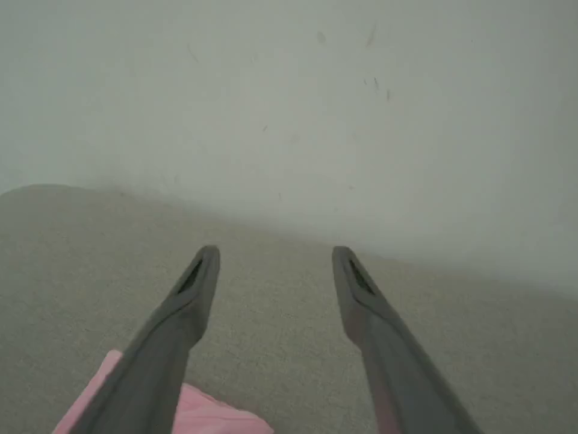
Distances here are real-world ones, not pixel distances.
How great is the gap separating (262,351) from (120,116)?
488mm

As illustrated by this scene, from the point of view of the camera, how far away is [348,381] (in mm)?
302

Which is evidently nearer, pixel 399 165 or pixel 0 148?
pixel 399 165

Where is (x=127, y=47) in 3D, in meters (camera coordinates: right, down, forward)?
(-0.264, -0.276, 0.465)

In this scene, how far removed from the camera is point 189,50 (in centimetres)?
44.1

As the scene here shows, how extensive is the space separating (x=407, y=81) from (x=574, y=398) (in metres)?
0.400

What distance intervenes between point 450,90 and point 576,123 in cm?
15.3

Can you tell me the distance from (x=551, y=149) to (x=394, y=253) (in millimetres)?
258

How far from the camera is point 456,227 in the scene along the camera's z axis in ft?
1.539

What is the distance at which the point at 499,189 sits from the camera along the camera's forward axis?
42.3 centimetres

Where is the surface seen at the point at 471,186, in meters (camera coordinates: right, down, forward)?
(0.260, -0.043, 0.431)

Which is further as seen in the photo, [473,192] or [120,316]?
[473,192]

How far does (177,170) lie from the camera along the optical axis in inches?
22.20

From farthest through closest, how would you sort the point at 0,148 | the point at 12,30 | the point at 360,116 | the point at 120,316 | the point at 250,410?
the point at 0,148 > the point at 12,30 > the point at 360,116 > the point at 120,316 > the point at 250,410

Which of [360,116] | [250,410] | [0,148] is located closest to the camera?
[250,410]

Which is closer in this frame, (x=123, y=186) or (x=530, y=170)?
(x=530, y=170)

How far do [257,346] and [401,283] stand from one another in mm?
235

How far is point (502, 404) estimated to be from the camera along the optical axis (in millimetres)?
291

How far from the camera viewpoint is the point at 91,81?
0.516 meters

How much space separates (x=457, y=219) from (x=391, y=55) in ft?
0.851

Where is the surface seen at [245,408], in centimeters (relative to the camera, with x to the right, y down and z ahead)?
(-4.0, 17.7, 27.0)

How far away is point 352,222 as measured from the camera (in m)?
0.516

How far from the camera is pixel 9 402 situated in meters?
0.258
